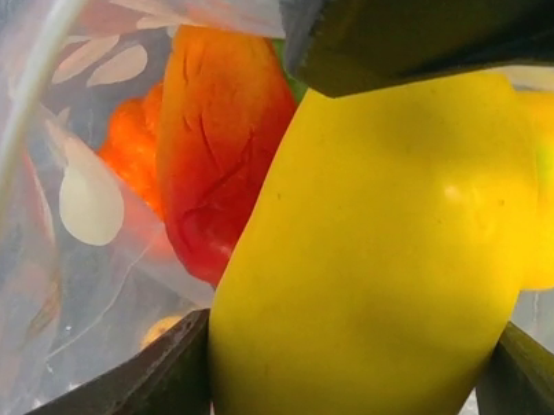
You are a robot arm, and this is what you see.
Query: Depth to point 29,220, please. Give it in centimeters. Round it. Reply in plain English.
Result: Seen from the camera, point 29,220 lies at a depth of 34 centimetres.
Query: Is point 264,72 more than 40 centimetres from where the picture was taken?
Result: Nope.
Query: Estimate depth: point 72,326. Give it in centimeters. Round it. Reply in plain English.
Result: Point 72,326 is at a depth of 33 centimetres.
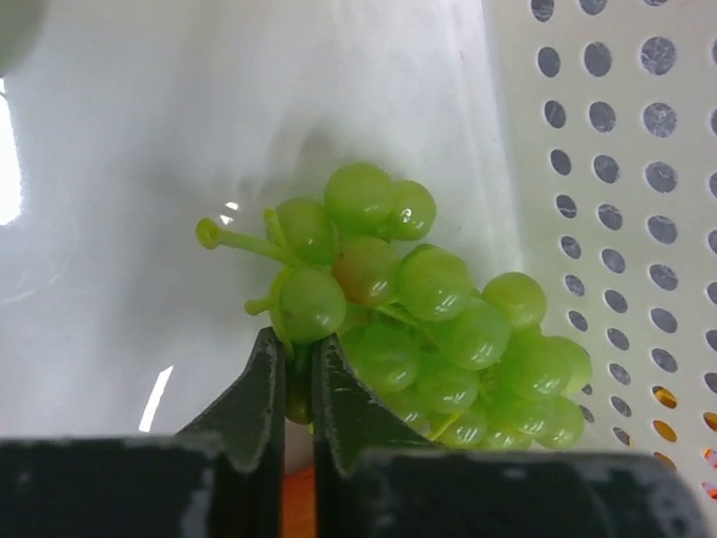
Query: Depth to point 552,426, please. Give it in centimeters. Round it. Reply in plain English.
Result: Seen from the camera, point 552,426 lies at a depth of 16 centimetres.
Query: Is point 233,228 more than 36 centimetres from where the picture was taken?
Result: Nope.
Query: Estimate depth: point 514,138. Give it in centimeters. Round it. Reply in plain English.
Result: Point 514,138 is at a depth of 17 centimetres.
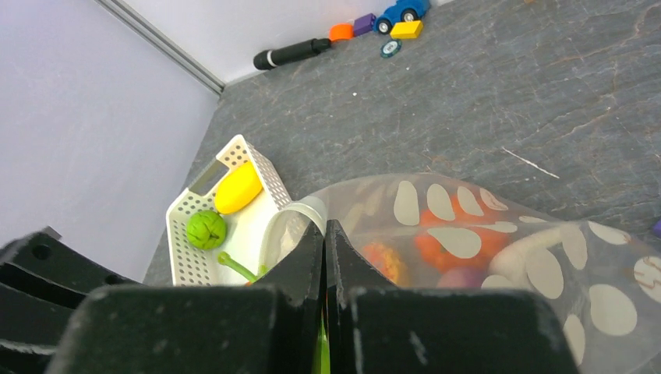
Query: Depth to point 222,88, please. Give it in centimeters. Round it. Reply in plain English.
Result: Seen from the camera, point 222,88 lies at a depth of 97 centimetres.
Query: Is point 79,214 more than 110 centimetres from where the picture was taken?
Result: Nope.
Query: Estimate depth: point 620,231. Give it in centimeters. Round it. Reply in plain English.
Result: Point 620,231 is at a depth of 28 centimetres.
